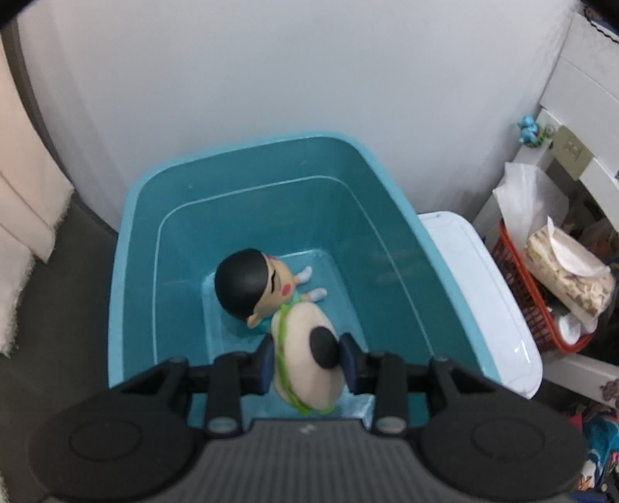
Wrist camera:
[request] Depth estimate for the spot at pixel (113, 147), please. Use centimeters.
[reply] 24.8 cm.
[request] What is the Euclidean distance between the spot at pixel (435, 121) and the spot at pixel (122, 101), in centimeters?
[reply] 38.1 cm.
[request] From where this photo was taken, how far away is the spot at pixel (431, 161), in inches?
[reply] 14.7 in.
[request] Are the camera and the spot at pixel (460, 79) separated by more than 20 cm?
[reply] Yes.
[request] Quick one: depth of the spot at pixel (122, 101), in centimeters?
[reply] 20.9 cm.
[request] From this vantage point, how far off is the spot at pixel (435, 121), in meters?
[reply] 0.317 m.
